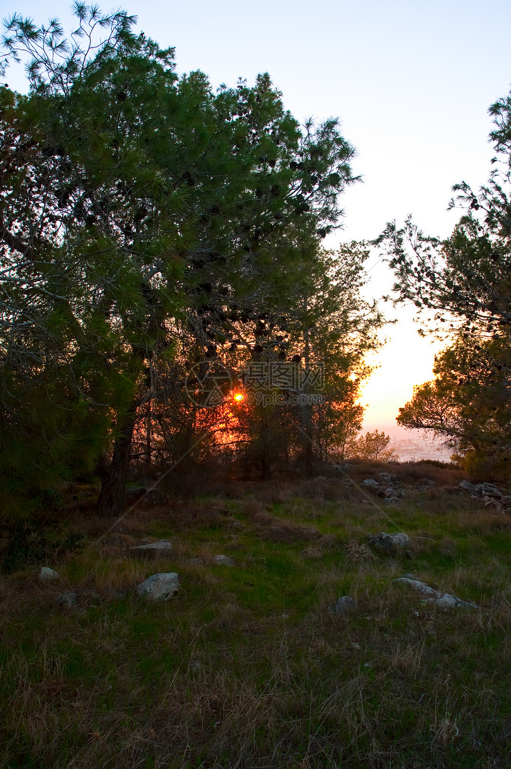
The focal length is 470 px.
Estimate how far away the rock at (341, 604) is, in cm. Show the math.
Edge pixels: (330, 608), (354, 608)
Physical span ≈ 20.9 cm
Span in pixels = 354 - 330 = 24 px
Depth = focal length × physical span / span in pixels = 470 × 20.9 / 24 = 409.3 cm
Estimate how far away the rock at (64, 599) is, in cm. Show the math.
Edge pixels: (54, 599), (77, 599)
Physical span ≈ 19.8 cm
Span in pixels = 77 - 54 = 23 px
Depth = focal length × physical span / span in pixels = 470 × 19.8 / 23 = 404.6 cm
